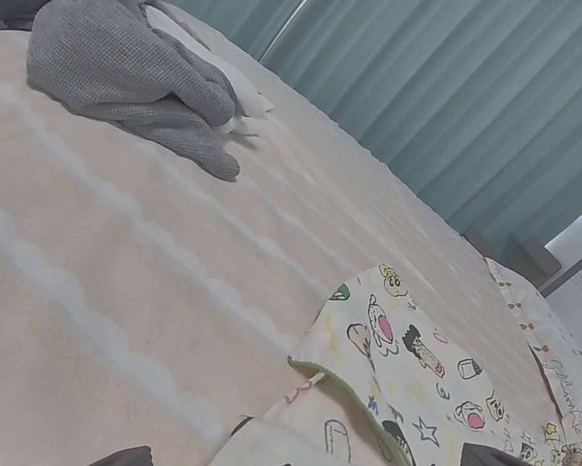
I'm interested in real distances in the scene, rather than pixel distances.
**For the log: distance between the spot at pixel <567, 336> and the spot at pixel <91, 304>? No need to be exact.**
1.25 meters

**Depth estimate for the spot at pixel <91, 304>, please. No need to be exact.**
0.14 meters

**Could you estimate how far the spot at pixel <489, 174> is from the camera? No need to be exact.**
1.40 meters

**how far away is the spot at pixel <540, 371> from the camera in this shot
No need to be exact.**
0.60 meters

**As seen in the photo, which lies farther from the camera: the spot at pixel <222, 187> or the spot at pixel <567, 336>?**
the spot at pixel <567, 336>

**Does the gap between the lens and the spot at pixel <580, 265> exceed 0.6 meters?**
yes

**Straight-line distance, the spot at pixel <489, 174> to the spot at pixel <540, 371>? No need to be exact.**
1.06 meters

